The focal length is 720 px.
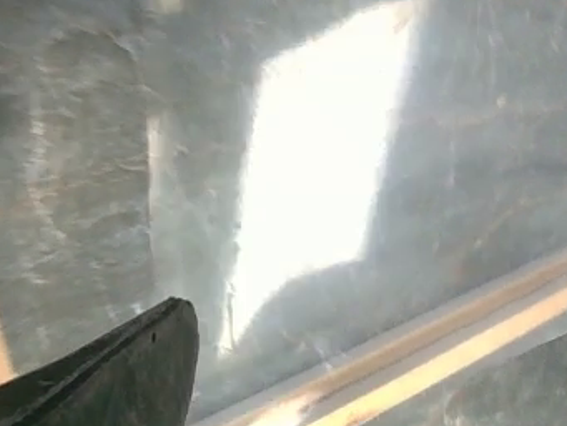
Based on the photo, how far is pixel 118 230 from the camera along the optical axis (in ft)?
0.685

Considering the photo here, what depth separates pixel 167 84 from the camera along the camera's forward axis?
7.73 inches

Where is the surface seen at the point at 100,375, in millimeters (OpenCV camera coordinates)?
(-25, 23, 108)

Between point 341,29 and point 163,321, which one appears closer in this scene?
point 163,321

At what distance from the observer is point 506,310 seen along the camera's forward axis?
30.7 cm

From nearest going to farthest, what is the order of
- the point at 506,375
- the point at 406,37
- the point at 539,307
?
the point at 406,37
the point at 539,307
the point at 506,375

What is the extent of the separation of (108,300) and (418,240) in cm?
12.0

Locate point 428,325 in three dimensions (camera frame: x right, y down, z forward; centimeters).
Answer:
(6.1, 4.7, 29.7)

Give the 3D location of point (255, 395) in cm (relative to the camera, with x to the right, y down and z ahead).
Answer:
(-0.9, 6.7, 26.8)

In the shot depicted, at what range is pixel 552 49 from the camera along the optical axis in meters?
0.270

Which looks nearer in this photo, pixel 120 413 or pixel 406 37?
pixel 120 413

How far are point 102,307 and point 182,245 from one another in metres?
0.028

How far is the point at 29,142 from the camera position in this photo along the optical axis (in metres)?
0.185

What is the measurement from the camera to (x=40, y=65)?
7.03 inches

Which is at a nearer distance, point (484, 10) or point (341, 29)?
point (341, 29)

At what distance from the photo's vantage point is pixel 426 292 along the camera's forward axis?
298 millimetres

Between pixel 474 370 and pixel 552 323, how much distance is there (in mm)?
60

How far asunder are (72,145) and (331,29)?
0.080 meters

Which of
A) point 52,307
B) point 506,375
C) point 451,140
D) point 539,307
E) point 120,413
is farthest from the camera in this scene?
point 506,375

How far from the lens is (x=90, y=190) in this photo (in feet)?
0.653

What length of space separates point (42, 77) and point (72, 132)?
1.6 centimetres

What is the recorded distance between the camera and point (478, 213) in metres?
0.291

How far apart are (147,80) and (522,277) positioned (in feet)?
0.675
